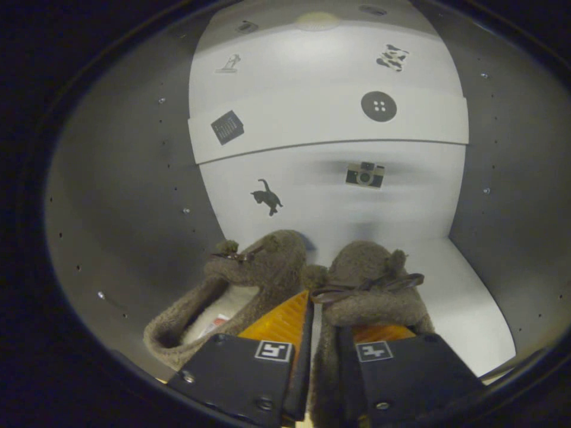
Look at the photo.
Between the shoe cabinet seen at 463,297 and the surface at 281,193, which is further from where the shot was taken? -> It's the surface at 281,193.
How far does the camera sit from the surface at 375,218? -> The depth is 0.209 meters.
How much further from the camera does the surface at 437,115 appear to be than the surface at 286,334? -> The surface at 437,115 is 0.050 meters farther back.
how far between the surface at 286,334 and the shoe cabinet seen at 463,297 -> Around 0.168 meters.
Is it the surface at 467,245 or the surface at 273,338 that's closer to the camera? -> It's the surface at 273,338.
